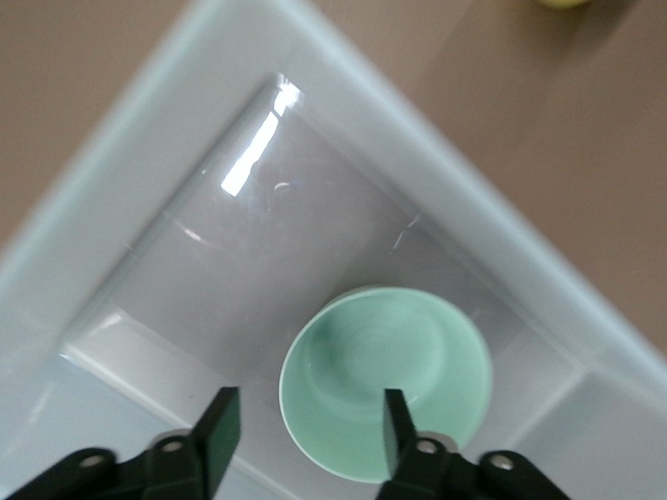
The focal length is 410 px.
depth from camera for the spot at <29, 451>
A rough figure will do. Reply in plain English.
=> 0.26 m from the camera.
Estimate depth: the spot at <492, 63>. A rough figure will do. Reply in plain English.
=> Roughly 0.24 m.
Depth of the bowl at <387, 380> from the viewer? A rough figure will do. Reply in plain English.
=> About 0.28 m from the camera.
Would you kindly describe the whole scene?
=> A round, pale green cup or bowl sits inside a translucent plastic bin on a brownish surface. Two black gripper fingers reach in from the bottom edge, and a bit of something yellow shows at the top edge.
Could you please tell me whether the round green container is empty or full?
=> It looks empty.
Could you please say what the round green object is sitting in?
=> The round green object is sitting in a translucent plastic bin.
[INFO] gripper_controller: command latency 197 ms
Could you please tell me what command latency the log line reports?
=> The log line reports a command latency of 197 ms.
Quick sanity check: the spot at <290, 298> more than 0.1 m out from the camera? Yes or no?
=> yes
